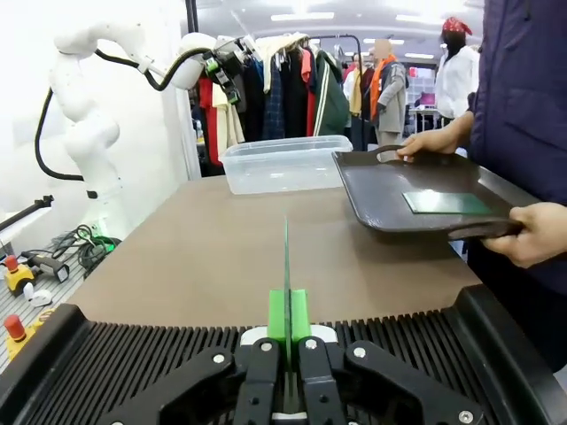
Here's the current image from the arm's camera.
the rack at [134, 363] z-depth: 27 cm.
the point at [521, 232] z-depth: 30 cm.
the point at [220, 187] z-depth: 90 cm.
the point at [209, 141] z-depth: 214 cm.
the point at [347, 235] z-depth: 53 cm.
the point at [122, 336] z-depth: 31 cm.
